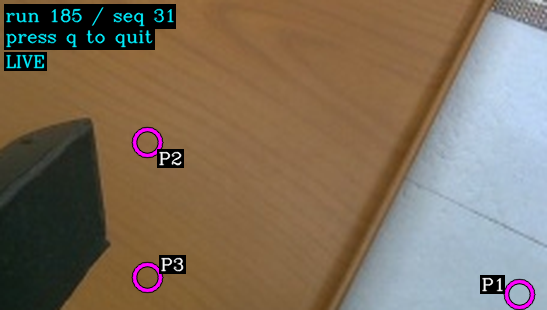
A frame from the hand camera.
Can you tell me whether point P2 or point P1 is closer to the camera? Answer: Point P1.
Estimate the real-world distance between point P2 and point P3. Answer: 5.2 cm.
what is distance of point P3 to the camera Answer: 18.7 cm.
